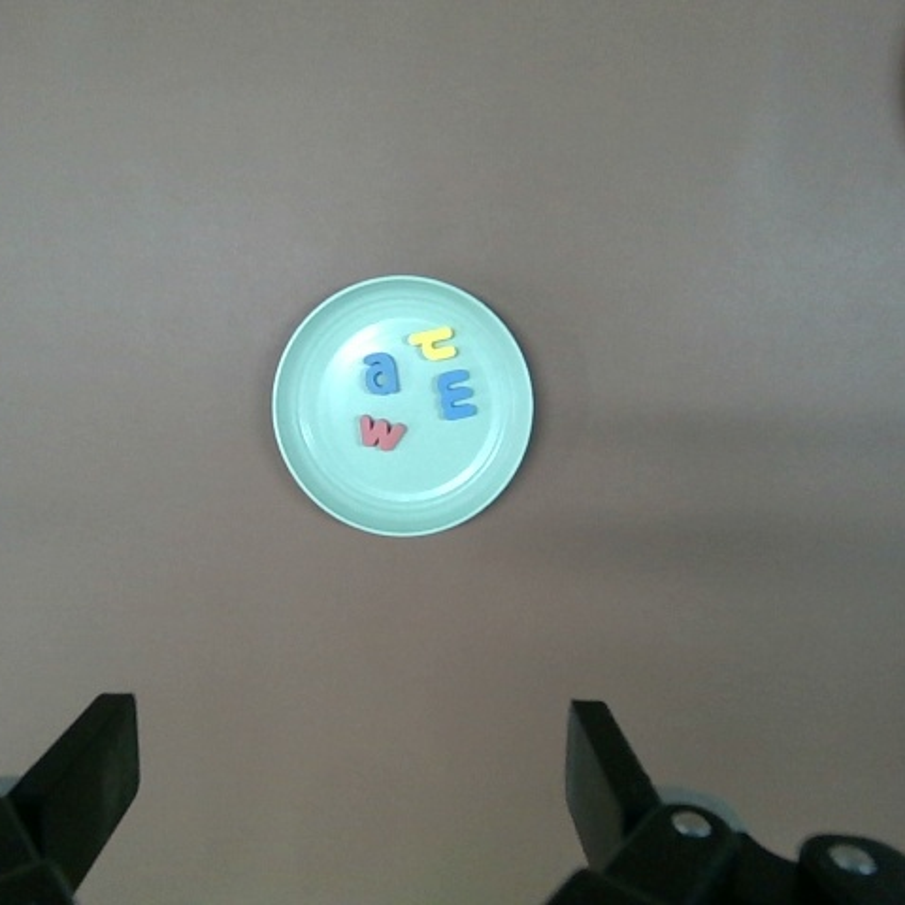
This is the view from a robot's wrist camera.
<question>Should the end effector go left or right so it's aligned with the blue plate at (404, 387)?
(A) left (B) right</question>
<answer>B</answer>
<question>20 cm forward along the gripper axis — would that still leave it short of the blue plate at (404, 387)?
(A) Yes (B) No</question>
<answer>A</answer>
